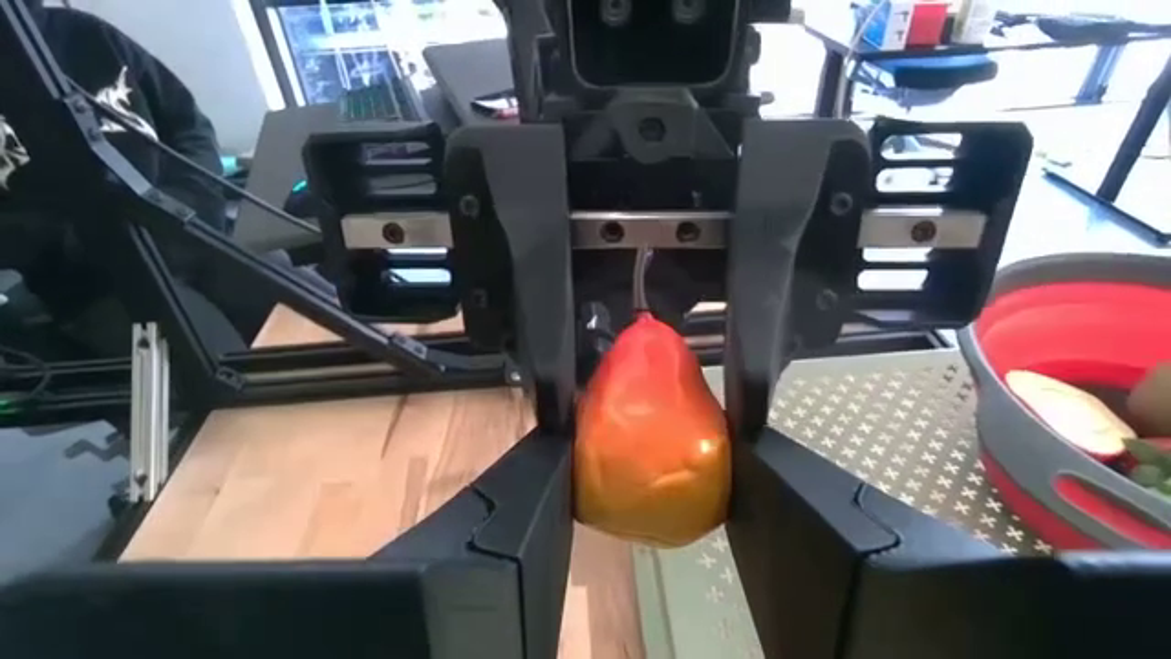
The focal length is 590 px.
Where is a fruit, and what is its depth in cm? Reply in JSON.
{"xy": [650, 460], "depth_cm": 8.7}
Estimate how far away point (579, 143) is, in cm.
16.0
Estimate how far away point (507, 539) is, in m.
0.06
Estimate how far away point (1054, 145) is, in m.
3.07
